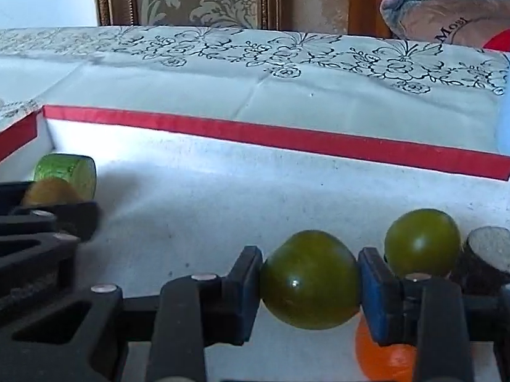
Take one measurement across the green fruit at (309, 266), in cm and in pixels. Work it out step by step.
Real span ≈ 2.9 cm
Edge pixels: (309, 230), (309, 328)
Span in pixels = 328 - 230 = 98 px
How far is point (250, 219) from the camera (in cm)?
23.8
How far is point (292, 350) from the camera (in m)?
0.168
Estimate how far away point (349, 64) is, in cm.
44.9
